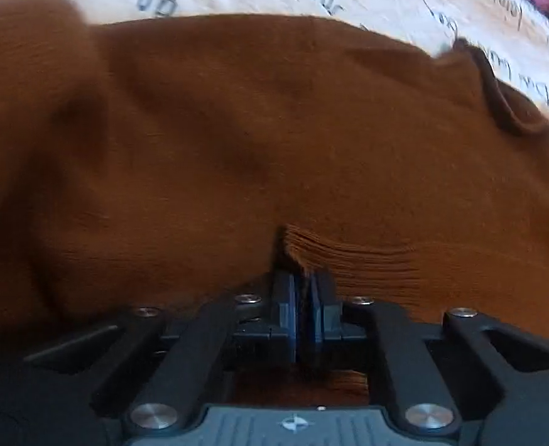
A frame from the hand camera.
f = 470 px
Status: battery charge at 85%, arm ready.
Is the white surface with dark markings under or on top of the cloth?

Under

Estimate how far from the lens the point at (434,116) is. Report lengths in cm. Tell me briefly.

Looks like 21.8 centimetres.

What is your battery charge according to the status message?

85%

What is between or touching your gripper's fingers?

Brown fabric

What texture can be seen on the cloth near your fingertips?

It has fine parallel ribbed lines.

